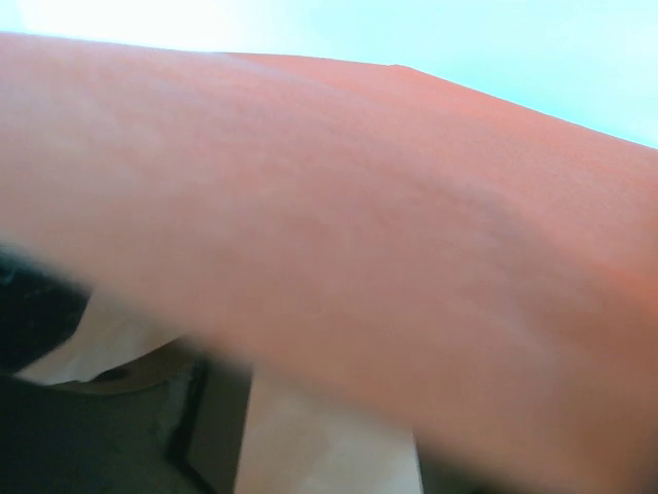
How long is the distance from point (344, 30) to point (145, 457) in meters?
0.300

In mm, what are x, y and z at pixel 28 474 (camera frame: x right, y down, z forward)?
(-32, 24, 42)

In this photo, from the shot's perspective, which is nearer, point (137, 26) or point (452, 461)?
point (452, 461)

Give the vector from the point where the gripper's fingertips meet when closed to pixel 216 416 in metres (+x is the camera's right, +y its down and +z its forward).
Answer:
(-0.026, 0.022, -0.053)

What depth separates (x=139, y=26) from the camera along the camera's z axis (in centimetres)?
39.6

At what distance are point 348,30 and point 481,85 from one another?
0.344ft

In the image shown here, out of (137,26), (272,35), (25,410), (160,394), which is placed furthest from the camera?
(137,26)

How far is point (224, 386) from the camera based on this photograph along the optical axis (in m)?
0.103

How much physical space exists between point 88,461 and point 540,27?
280mm

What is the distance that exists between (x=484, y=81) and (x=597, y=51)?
6.1 centimetres

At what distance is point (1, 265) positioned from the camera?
54 mm

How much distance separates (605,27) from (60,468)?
0.285 metres

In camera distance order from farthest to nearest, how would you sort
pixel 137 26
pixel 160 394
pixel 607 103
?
pixel 137 26 > pixel 607 103 > pixel 160 394

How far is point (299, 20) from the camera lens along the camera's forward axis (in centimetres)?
30.5

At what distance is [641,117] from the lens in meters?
0.222

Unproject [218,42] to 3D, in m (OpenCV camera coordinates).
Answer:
(-0.101, -0.184, 0.353)

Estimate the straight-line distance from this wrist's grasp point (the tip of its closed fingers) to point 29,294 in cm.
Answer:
10.1

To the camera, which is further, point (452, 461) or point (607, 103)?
point (607, 103)

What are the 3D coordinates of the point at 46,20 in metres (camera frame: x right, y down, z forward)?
(-0.338, -0.272, 0.471)

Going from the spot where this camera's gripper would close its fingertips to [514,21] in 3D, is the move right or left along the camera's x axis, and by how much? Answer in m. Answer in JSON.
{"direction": "right", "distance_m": 0.109}

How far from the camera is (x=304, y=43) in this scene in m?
0.311

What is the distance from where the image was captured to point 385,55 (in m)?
0.282

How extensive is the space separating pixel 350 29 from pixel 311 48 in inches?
1.46

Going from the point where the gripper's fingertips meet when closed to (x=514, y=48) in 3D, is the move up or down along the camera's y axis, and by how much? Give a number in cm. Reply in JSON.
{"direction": "up", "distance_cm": 13.9}

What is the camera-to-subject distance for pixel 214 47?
358mm

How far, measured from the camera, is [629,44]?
0.212 m

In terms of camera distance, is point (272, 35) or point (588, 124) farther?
point (272, 35)
